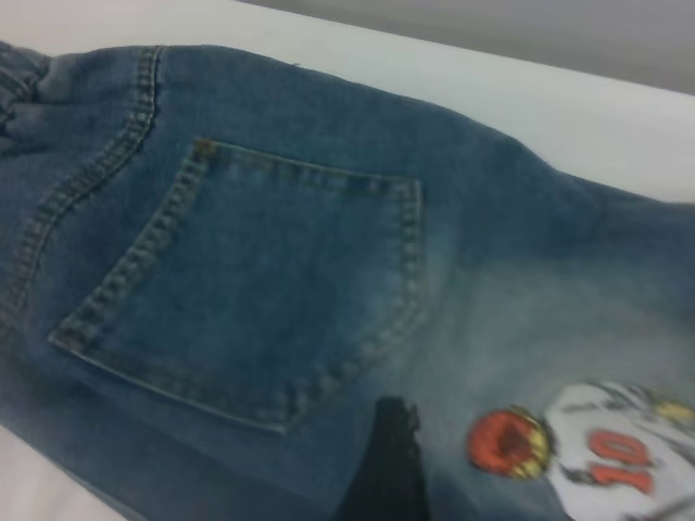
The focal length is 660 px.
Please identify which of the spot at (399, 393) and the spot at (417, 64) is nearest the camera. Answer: The spot at (399, 393).
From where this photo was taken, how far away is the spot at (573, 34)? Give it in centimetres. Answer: ~37.3 cm.
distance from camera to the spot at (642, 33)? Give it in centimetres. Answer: ~35.8 cm.
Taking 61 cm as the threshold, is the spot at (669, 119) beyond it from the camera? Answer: No.
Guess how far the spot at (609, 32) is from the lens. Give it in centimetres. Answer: ~36.4 cm.
